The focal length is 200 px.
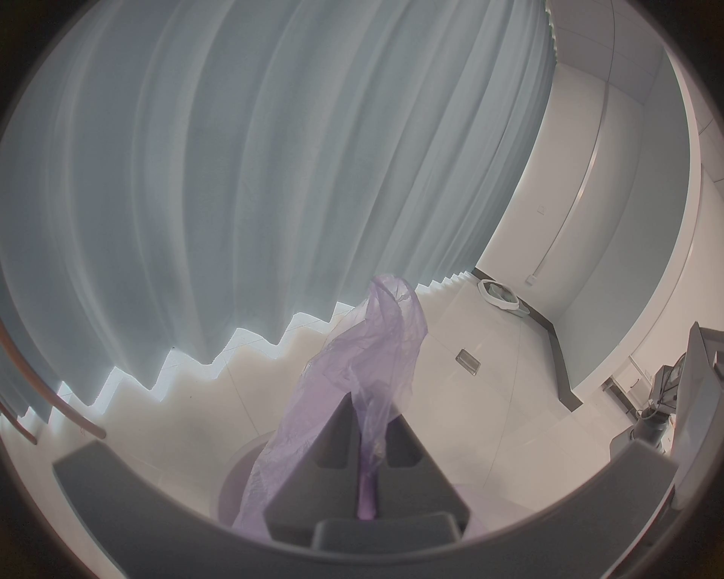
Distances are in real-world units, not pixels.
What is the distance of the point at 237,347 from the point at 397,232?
0.633 m

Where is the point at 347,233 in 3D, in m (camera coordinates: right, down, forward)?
(-0.036, -0.147, 0.498)

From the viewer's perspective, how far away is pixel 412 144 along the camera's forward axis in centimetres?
46.5

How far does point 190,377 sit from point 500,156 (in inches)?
63.20

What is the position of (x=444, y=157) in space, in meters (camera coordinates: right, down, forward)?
(0.292, -0.464, 0.574)

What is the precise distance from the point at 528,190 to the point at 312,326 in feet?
6.486

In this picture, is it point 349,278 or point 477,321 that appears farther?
point 477,321

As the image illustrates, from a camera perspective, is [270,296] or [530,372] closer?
[270,296]

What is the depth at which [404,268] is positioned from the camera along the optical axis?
2.774 ft

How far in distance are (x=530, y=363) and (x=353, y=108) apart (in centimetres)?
147.2

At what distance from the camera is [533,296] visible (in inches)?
58.19

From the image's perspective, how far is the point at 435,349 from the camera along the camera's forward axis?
837 millimetres

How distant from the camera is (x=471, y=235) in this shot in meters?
1.127

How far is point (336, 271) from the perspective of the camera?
556mm

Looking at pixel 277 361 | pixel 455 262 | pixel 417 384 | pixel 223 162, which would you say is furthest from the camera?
pixel 455 262

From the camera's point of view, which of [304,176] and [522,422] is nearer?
[304,176]

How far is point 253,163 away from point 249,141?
0.041 m

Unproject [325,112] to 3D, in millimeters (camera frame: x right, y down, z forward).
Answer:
(-59, -297, 256)

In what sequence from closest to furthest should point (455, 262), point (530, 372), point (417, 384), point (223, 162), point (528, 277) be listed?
1. point (223, 162)
2. point (417, 384)
3. point (530, 372)
4. point (455, 262)
5. point (528, 277)

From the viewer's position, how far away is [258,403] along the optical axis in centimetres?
43.4

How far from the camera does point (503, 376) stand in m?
0.782

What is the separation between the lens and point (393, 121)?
0.356 m

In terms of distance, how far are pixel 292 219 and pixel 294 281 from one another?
0.712ft
